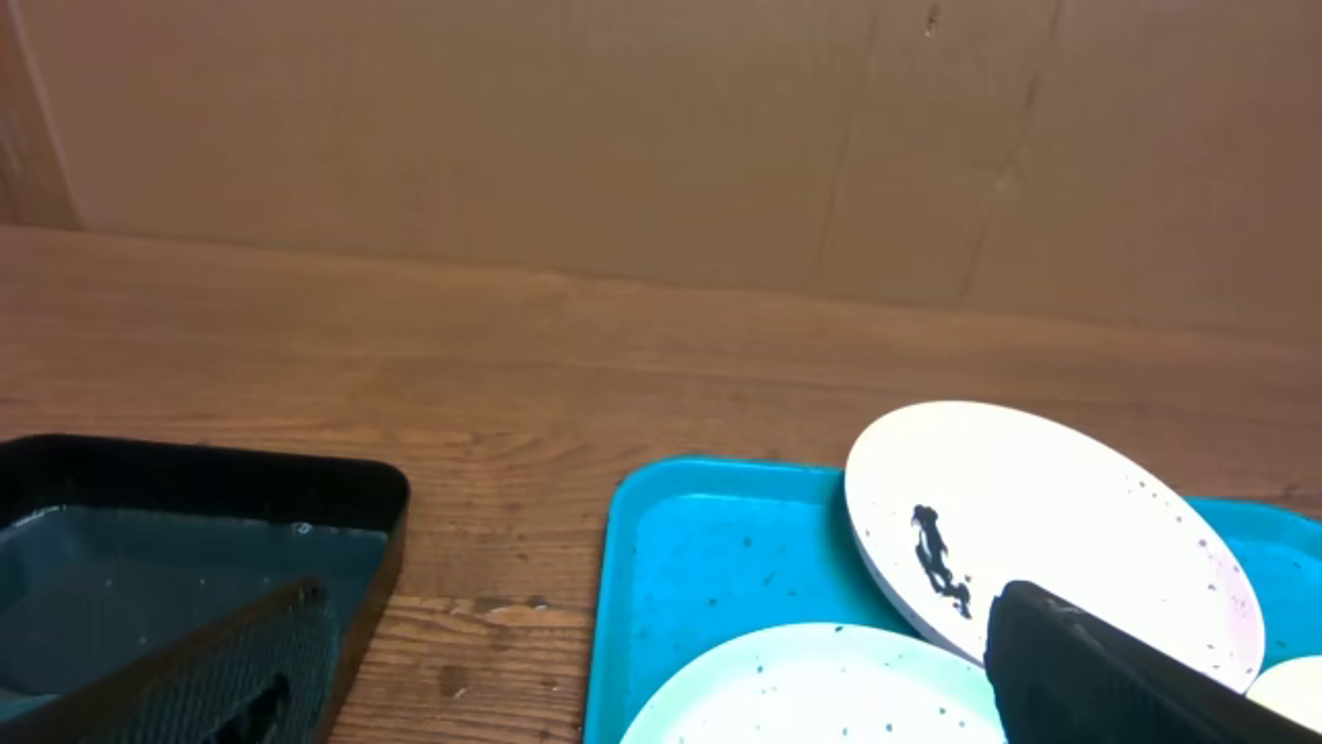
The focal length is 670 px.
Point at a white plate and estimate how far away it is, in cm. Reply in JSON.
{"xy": [984, 488], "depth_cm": 36.7}
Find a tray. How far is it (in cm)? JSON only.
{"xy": [732, 561], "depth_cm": 32.4}
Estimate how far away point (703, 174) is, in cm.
57.4
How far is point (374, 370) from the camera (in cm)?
44.4
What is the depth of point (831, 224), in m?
0.599
